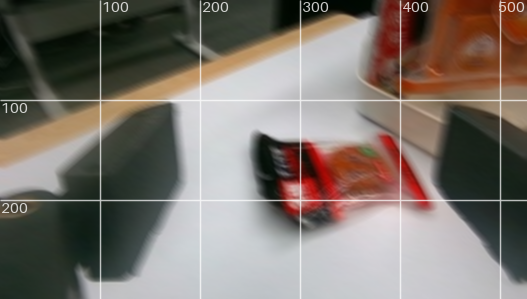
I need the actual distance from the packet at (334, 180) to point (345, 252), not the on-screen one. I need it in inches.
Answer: 2.6 inches
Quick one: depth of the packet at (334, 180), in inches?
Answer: 12.6 inches
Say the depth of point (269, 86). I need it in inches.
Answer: 18.8 inches
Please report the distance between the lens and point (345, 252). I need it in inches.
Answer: 11.3 inches
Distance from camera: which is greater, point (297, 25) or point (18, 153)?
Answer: point (297, 25)
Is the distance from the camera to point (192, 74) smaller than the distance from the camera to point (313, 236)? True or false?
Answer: false
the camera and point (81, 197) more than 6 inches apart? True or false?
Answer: false
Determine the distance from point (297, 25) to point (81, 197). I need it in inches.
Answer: 65.2 inches
